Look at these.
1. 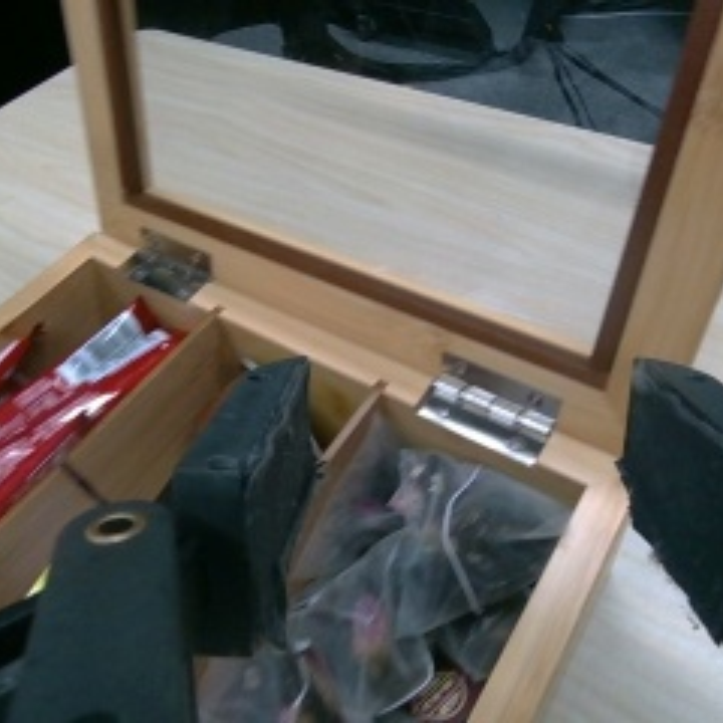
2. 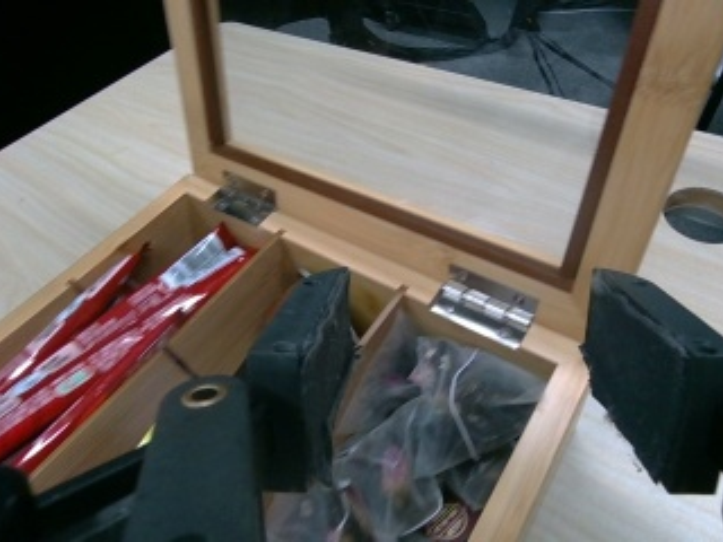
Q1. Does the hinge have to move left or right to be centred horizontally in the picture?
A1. left

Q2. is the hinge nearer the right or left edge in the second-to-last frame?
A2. right

